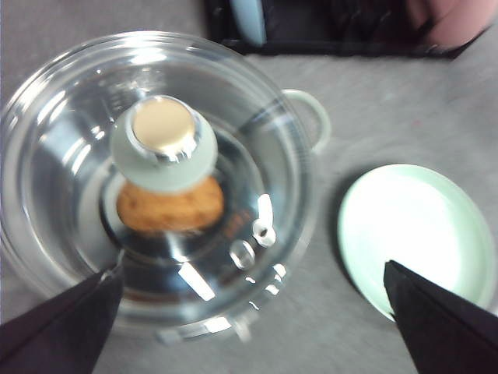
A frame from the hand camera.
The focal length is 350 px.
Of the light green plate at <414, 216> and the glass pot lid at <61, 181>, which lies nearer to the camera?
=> The glass pot lid
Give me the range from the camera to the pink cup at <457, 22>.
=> Around 0.476 metres
